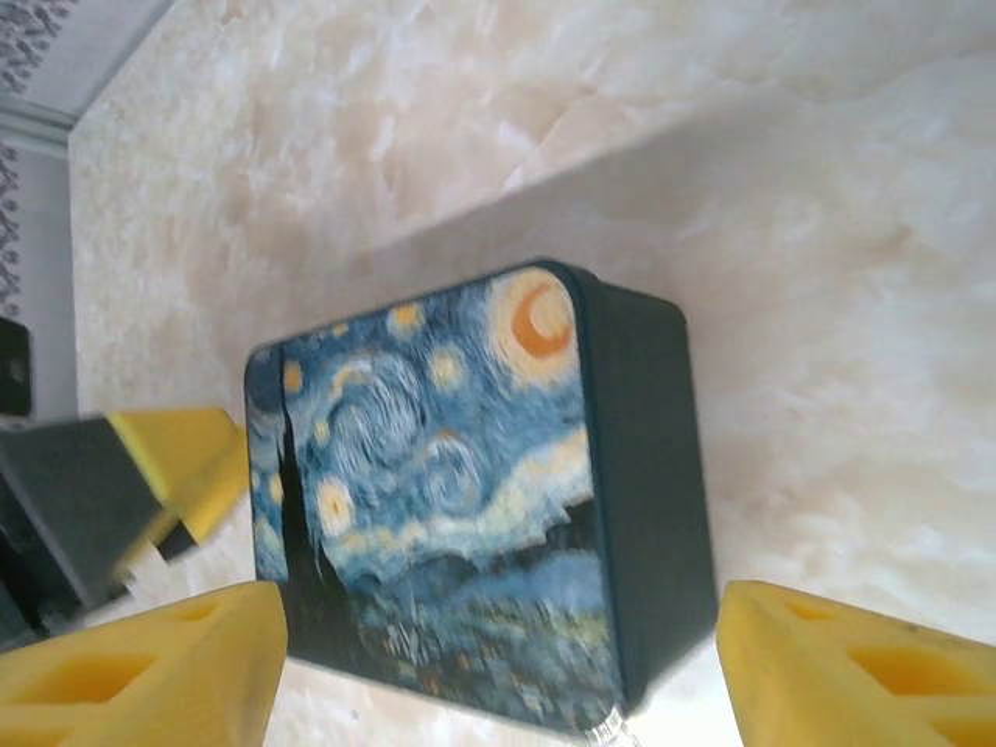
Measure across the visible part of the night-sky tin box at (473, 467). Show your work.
Real size ≈ 12.6 cm
Edge pixels: (453, 287), (501, 715)
Size in the image = √((501 − 453)² + (715 − 287)²) = 431 px
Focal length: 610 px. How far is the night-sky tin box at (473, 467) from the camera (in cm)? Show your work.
Distance from the camera = focal length × real size ÷ size in the image = 610 × 12.6 ÷ 431 = 17.8 cm
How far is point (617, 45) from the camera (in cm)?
23.8
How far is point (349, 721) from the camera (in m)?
0.34
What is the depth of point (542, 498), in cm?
16.6
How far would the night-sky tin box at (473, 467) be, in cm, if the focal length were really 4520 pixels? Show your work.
Distance from the camera = focal length × real size ÷ size in the image = 4520 × 12.6 ÷ 431 = 132.1 cm
